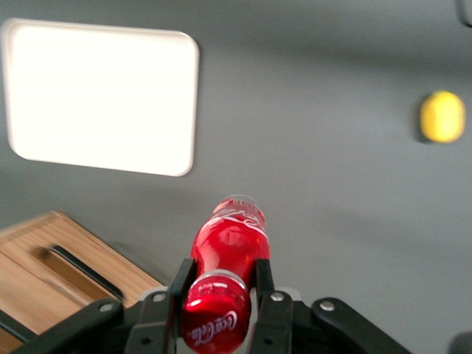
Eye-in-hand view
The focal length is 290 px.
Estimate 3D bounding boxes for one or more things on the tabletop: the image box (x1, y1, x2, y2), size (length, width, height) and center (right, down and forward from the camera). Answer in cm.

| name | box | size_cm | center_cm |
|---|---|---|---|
| yellow lemon | [420, 91, 465, 143] | [8.8, 6.0, 3.3] | [36.4, -10.6, 49.4] |

